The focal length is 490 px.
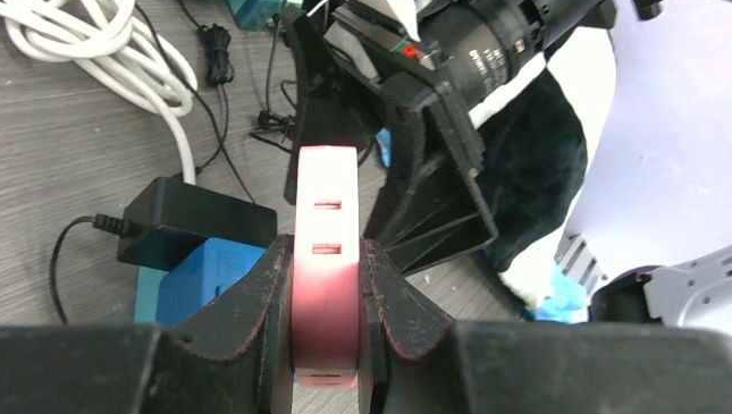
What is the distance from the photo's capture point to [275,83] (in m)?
0.434

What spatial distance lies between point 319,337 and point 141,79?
0.264m

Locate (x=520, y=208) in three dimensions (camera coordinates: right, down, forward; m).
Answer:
(0.148, 0.001, 0.486)

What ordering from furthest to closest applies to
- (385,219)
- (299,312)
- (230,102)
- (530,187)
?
(530,187), (230,102), (385,219), (299,312)

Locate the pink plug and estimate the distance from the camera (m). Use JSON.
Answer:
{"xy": [326, 187], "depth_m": 0.131}

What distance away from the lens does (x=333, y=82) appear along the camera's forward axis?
0.284 m

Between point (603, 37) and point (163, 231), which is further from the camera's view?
point (603, 37)

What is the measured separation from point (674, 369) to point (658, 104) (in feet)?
2.464

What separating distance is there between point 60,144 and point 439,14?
8.97 inches

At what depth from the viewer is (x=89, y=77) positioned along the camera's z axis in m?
0.308

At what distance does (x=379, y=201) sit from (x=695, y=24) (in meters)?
0.613

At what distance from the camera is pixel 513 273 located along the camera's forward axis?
1.696 feet

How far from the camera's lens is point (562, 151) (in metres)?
0.488

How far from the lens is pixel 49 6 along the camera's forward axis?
10.77 inches

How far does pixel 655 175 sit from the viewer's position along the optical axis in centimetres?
70.1

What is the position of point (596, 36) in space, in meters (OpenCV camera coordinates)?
(0.249, -0.185, 0.542)

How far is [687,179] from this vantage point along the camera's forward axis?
0.684m

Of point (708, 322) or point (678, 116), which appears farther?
point (678, 116)
